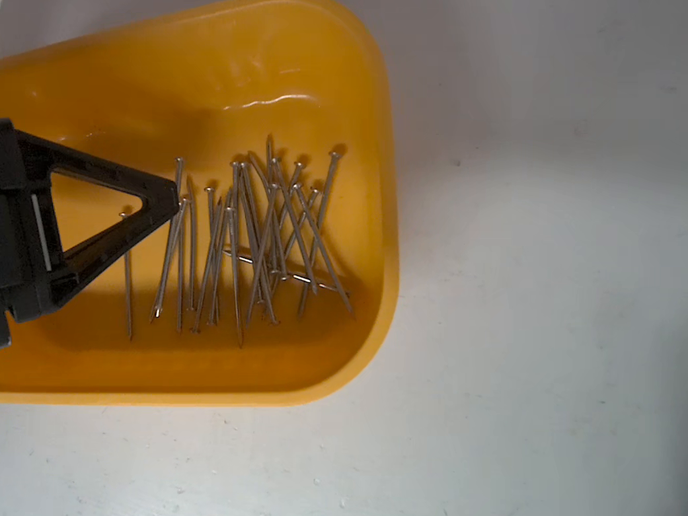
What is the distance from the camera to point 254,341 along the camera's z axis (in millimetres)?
245

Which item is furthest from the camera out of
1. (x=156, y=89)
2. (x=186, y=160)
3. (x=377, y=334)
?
(x=186, y=160)

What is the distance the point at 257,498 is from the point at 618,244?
0.216 m

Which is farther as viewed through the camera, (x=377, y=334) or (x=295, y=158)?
(x=295, y=158)

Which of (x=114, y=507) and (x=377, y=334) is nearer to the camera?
(x=377, y=334)

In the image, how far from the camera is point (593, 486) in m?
0.236

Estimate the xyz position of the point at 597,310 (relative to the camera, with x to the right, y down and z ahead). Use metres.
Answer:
(0.114, 0.025, 0.244)

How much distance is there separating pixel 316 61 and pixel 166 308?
14.9cm

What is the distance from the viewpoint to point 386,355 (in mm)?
245

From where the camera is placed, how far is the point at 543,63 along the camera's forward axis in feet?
0.843

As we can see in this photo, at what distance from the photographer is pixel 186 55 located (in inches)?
8.54

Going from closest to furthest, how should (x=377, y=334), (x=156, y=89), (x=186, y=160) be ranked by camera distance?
(x=377, y=334) → (x=156, y=89) → (x=186, y=160)

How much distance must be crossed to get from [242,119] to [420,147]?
0.323ft

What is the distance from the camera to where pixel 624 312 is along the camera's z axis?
0.243 meters

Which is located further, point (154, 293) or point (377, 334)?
point (154, 293)

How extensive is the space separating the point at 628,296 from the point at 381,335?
0.425ft

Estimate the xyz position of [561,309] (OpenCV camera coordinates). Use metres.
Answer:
(0.100, 0.025, 0.244)

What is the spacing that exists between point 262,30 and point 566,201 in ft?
0.538

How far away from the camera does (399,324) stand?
0.808ft

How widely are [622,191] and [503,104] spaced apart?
0.218ft

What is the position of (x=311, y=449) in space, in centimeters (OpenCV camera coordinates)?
(-1.9, 9.9, 24.1)

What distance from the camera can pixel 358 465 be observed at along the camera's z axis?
0.786 feet

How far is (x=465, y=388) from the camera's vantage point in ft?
0.794
